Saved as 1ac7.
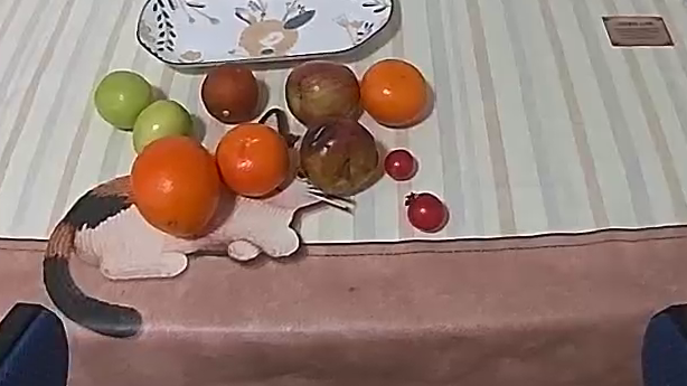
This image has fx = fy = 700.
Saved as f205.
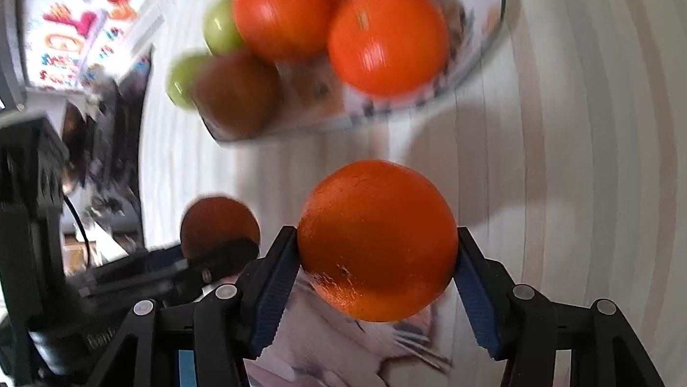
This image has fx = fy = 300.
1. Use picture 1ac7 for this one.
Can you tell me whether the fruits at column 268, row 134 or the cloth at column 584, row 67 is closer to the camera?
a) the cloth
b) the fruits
b
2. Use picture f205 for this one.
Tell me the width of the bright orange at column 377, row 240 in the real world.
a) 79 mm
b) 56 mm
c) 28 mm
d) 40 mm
b
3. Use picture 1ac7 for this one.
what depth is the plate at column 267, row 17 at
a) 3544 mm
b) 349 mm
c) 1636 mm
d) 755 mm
d
